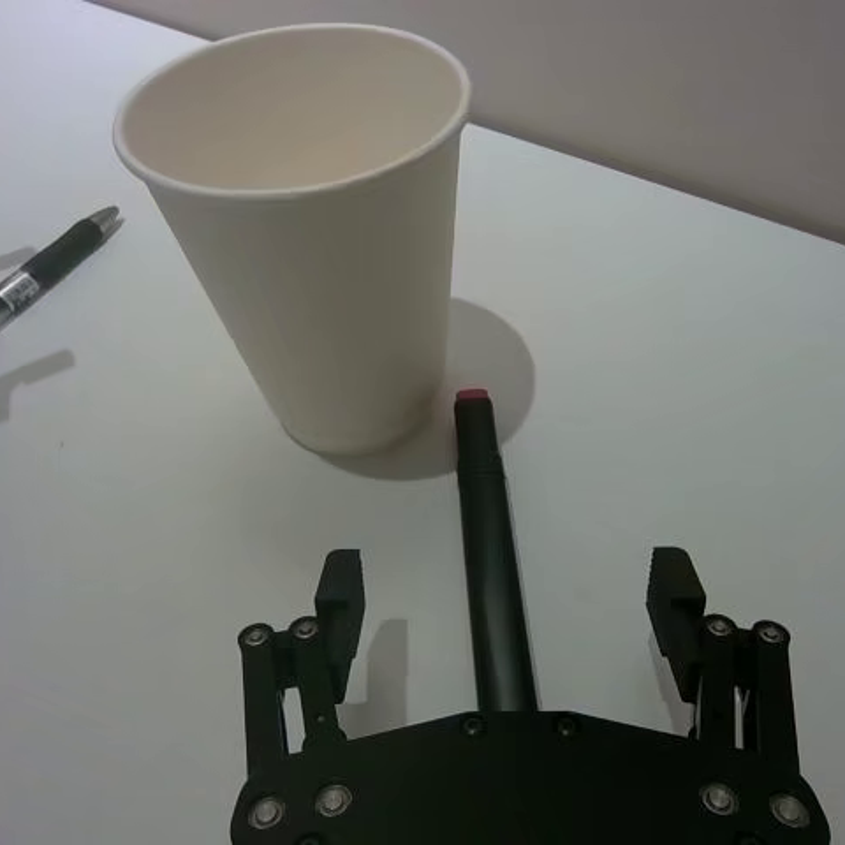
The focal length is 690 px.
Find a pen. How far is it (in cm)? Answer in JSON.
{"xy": [493, 530], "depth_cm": 20.8}
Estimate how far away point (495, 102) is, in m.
0.373
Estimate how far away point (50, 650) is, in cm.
20.0
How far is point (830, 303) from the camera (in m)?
0.285
